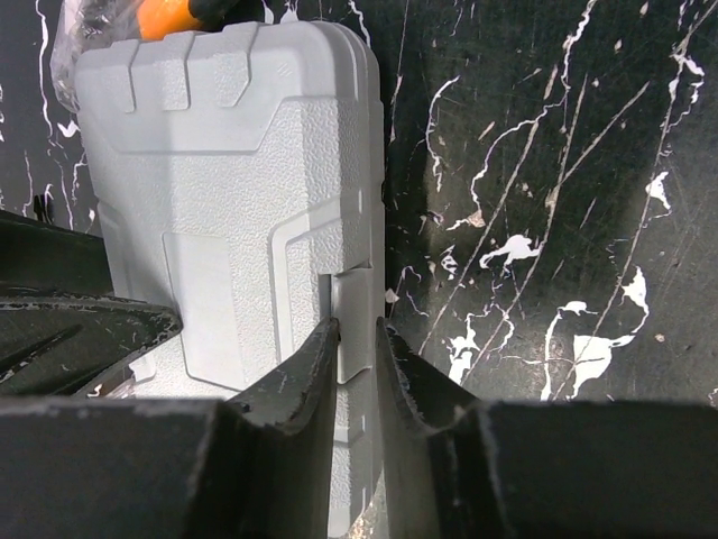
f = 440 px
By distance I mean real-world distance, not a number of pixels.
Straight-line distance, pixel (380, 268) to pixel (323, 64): 73 millimeters.
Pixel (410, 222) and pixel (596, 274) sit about 70 millimeters from each other.
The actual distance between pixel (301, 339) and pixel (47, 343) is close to 85 millimeters.
